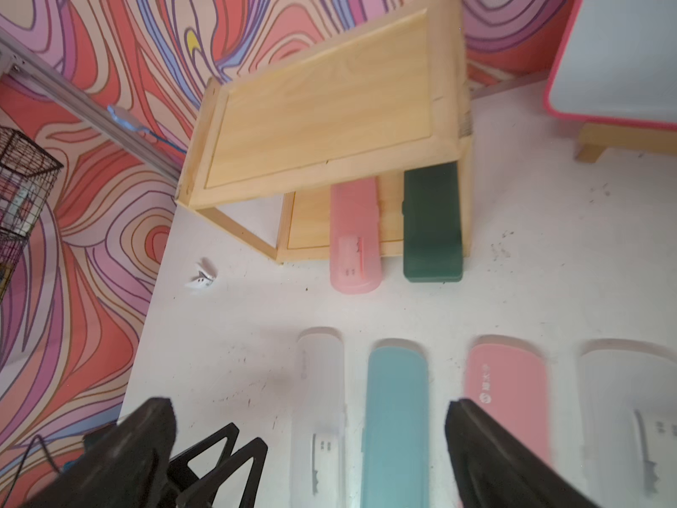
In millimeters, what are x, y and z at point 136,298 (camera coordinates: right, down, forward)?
(-485, 98, 638)

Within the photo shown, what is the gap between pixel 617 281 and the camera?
339mm

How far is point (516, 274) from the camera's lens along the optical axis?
0.376 m

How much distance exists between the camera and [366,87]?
0.938 feet

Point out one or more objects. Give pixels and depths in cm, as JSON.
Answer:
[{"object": "pink pencil case", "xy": [354, 233], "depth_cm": 43.6}, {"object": "wooden shelf", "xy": [317, 110], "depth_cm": 30.4}]

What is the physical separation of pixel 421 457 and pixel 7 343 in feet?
2.205

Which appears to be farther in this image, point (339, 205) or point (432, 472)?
point (339, 205)

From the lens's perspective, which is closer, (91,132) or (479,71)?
(479,71)

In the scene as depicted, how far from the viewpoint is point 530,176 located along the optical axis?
410 mm

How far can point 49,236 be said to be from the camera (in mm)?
497

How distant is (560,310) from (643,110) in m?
0.211

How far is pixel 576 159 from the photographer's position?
15.57 inches

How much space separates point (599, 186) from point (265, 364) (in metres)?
0.512

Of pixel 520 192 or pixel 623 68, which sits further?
pixel 520 192

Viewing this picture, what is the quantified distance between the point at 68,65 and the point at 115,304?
454 millimetres

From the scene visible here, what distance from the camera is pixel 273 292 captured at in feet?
1.660

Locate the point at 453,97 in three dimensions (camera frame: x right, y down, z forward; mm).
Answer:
(86, -111, 225)

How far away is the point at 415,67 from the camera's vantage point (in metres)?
0.269
